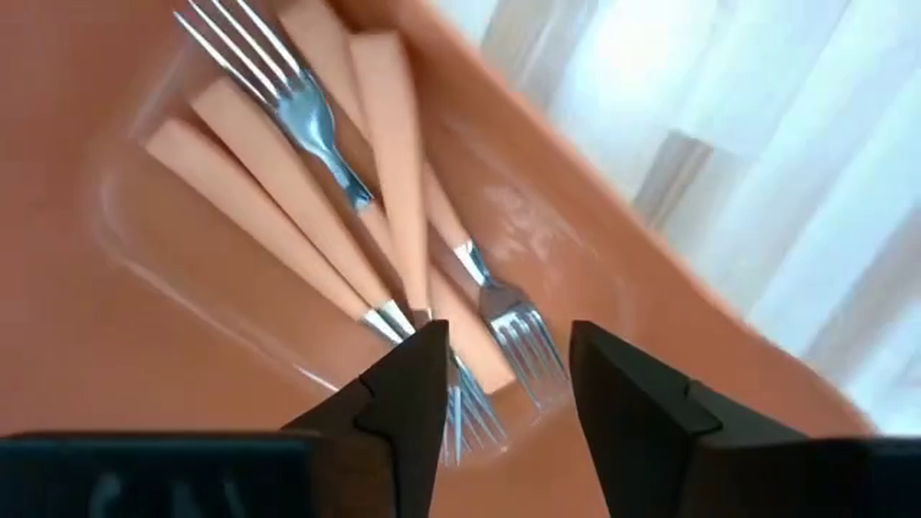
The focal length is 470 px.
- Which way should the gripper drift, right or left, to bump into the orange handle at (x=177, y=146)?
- left
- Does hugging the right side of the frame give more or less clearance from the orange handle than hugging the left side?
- more
